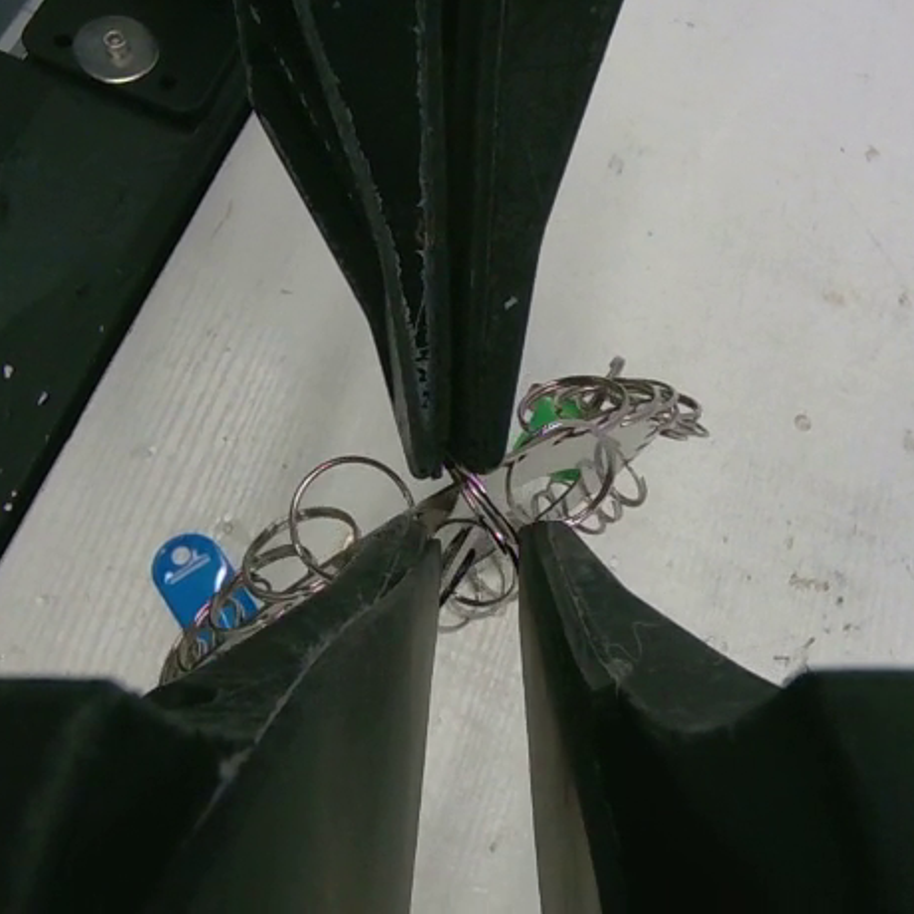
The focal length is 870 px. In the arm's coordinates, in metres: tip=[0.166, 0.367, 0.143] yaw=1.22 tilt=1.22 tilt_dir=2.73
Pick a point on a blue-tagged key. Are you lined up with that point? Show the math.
Blue-tagged key: at (191, 565)
Where the gripper would land if lowered vertically: (475, 541)
Gap right in the image ≈ -0.068 m
Gap up in the image ≈ 0.021 m (as if seen from straight overhead; perspective puts the point's pixel below the landing spot)
Image right, in the arm's axes = (cos(yaw), sin(yaw)) = (cos(1.22), sin(1.22)) = (0.344, 0.939)
Image up, in the arm's axes = (-sin(yaw), cos(yaw)) = (-0.939, 0.344)
Move = gap right × image right + gap up × image up = -0.068 × (0.344, 0.939) + 0.021 × (-0.939, 0.344) = (-0.043, -0.057) m
New position = tip + move = (0.166, 0.367) + (-0.043, -0.057) = (0.123, 0.310) m
Distance to move = √((-0.043)² + (-0.057)²) = 0.071 m
Lined up (within 0.02 m)? 0.071 ≥ 0.02, so no
